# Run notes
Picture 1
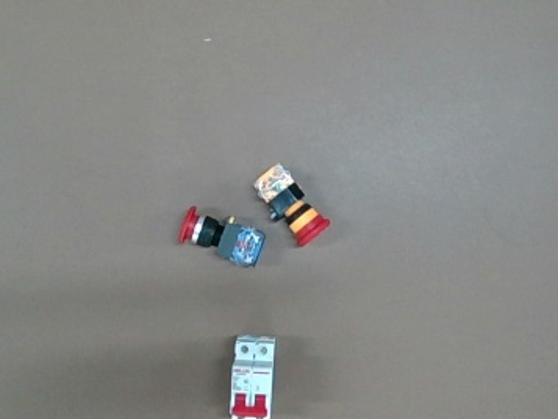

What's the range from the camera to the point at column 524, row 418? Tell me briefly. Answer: Looks like 0.589 meters.
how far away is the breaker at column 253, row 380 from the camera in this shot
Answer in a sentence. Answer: I'd say 0.532 meters.
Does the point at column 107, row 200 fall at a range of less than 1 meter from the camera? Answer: yes
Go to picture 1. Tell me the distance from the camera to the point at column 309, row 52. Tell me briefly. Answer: Approximately 0.591 meters.
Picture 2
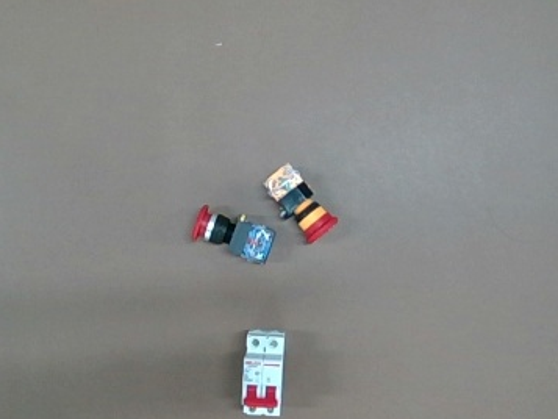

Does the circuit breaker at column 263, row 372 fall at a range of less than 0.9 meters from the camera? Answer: yes
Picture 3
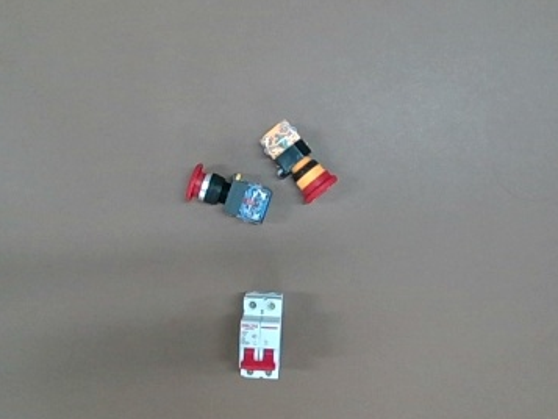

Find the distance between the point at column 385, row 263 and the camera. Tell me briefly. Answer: About 0.595 meters.
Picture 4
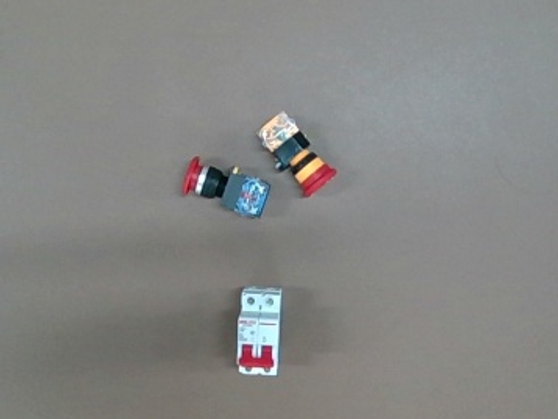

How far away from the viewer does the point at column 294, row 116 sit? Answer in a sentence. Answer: I'd estimate 0.576 meters.
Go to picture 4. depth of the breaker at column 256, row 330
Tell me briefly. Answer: Approximately 0.532 meters.
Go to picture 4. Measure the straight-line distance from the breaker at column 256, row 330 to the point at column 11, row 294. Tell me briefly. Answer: Roughly 0.257 meters.
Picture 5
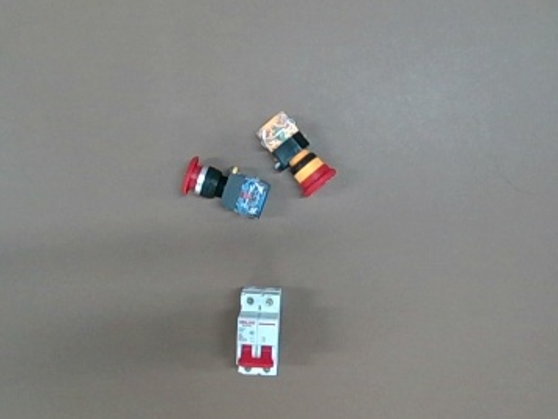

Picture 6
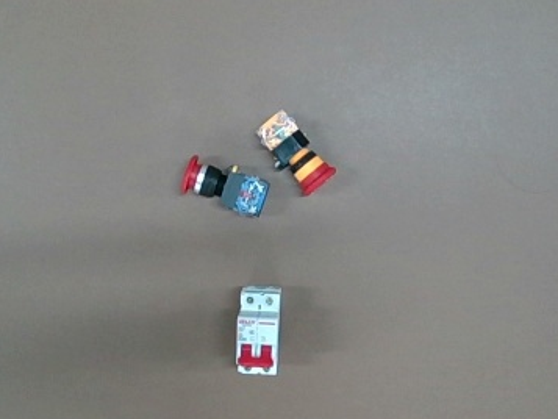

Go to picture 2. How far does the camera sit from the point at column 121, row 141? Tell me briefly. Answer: About 0.620 meters.
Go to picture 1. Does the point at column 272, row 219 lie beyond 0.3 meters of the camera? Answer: yes
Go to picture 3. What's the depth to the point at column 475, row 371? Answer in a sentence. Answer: The camera is 0.599 meters from the point at column 475, row 371.
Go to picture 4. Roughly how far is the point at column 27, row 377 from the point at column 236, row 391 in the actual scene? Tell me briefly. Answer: Around 0.212 meters, point to point.
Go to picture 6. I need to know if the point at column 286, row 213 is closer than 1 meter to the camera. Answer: yes
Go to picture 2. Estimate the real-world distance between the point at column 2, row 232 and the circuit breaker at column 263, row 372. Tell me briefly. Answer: Roughly 0.306 meters in a straight line.
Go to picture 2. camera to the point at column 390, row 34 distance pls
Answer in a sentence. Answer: That's 0.608 meters.
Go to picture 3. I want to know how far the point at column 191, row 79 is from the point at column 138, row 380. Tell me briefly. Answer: Looks like 0.306 meters.
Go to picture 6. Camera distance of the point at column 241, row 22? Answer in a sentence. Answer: It's roughly 0.568 meters from the lens.
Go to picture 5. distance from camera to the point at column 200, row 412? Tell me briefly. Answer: Maybe 0.607 meters.
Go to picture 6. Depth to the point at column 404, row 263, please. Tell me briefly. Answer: 0.583 meters, roughly.
